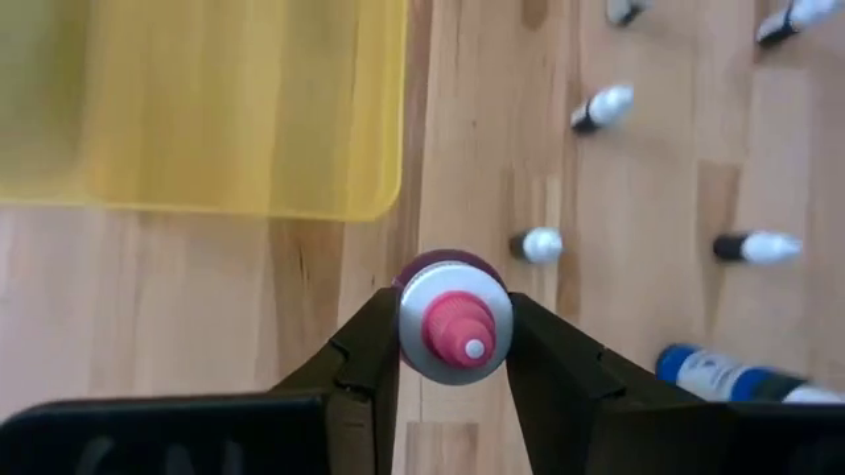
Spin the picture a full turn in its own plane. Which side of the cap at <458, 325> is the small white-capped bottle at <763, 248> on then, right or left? Right.
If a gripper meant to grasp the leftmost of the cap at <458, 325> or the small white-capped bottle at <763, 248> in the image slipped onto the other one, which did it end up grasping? The small white-capped bottle.
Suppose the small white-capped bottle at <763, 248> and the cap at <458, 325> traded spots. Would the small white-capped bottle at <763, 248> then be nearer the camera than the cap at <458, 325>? Yes.
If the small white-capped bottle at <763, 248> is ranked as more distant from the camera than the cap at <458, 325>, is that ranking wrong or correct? Correct.
